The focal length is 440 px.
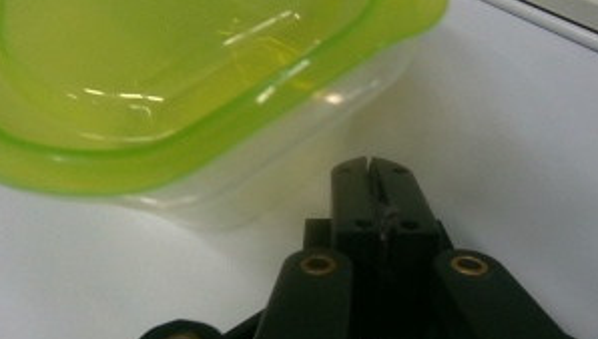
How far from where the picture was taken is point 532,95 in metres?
0.134

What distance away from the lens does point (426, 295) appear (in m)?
0.076

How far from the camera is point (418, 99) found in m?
0.139

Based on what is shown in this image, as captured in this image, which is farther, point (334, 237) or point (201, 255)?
point (201, 255)

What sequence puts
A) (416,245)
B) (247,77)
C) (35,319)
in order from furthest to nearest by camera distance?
(247,77), (35,319), (416,245)

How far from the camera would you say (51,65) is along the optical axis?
6.51 inches

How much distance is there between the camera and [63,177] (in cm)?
12.7

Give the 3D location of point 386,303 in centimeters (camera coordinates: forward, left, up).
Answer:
(7.7, -1.6, -2.4)

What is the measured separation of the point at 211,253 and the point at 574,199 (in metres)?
0.103

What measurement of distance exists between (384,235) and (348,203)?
0.011 meters

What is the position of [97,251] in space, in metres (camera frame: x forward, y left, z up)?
(0.129, 0.058, -0.024)

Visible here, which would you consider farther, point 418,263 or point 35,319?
point 35,319

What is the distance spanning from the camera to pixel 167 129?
132 mm

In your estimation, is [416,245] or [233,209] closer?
[416,245]

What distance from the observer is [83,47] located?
168 millimetres

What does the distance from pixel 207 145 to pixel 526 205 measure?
9.1cm

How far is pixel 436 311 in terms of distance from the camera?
7.1cm

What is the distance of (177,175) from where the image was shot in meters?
0.118

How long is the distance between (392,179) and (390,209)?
0.012 m

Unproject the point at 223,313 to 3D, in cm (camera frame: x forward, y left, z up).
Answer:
(11.4, 1.9, -3.8)

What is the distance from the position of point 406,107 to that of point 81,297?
0.111 m

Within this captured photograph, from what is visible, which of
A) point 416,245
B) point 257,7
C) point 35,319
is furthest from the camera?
point 257,7

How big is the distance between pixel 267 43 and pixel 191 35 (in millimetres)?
30
